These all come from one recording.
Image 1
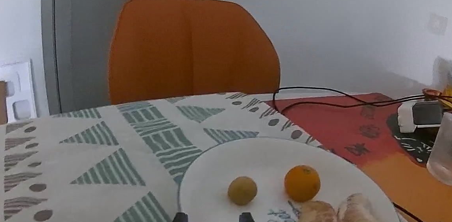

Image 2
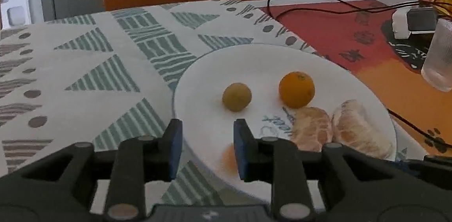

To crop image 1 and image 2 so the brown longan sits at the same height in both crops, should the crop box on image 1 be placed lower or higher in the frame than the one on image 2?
Lower.
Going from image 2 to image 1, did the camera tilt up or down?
Up.
